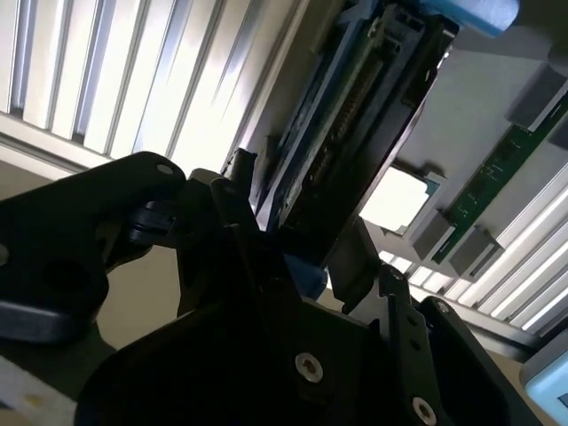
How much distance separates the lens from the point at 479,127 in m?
0.231

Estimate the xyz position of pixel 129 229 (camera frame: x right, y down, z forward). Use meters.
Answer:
(-0.042, 0.005, 0.095)

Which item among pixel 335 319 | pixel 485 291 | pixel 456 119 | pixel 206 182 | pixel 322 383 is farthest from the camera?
pixel 485 291

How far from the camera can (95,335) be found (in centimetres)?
6.5

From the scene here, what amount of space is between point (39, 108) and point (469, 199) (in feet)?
1.023

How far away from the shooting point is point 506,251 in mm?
290

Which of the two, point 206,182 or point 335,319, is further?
point 206,182

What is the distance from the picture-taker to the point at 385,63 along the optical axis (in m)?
0.077

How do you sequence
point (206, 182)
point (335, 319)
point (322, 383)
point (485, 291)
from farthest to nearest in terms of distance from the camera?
point (485, 291) → point (206, 182) → point (335, 319) → point (322, 383)

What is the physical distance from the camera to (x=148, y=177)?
9.8 centimetres

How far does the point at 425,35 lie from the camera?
0.074 meters

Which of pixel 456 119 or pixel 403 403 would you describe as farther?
pixel 456 119

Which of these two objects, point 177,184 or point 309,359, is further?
point 177,184

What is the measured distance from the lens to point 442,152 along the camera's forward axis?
242 millimetres

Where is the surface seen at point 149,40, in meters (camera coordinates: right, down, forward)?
(-0.084, -0.109, 0.221)

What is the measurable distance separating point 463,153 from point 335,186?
188 millimetres

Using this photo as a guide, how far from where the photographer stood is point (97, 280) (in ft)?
0.214

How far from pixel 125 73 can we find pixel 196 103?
1.95 inches

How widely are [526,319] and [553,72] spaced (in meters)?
0.231

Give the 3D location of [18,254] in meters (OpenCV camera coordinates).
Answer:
(-0.047, 0.008, 0.062)

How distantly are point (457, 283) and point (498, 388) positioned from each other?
24.8 cm

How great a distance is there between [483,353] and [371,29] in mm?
92

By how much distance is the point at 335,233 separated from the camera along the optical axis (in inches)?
3.97
